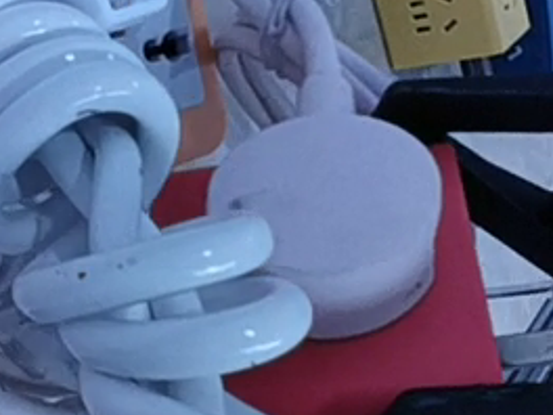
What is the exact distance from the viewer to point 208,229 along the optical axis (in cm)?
8.2

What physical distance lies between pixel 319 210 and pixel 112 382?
4.4cm

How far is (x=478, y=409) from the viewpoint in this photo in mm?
100

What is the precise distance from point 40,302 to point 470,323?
0.06m

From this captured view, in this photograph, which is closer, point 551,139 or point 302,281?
point 302,281

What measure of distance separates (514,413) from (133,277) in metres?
0.06

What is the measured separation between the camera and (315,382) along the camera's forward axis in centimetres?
11.0

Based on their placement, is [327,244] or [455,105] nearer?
[327,244]

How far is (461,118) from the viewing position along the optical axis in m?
0.14

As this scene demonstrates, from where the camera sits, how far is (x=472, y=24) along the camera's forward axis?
327mm

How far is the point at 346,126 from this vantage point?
120 mm

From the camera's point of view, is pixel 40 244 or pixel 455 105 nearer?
pixel 40 244

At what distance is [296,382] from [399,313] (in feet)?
0.06

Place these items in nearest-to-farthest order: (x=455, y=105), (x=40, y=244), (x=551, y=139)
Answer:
(x=40, y=244), (x=455, y=105), (x=551, y=139)

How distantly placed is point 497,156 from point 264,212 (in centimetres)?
39.4

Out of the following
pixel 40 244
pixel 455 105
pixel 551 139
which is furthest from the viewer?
pixel 551 139

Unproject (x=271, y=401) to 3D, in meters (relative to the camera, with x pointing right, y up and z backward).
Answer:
(-0.001, -0.029, -0.110)

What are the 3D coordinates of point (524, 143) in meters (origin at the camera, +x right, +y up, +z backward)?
(0.183, 0.046, -0.525)

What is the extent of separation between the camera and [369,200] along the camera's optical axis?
0.364 ft

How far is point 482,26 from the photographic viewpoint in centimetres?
32.5

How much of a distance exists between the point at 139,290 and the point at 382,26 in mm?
293

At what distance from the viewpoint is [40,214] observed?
0.09m

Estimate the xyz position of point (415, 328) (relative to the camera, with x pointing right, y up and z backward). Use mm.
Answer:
(21, -18, -111)
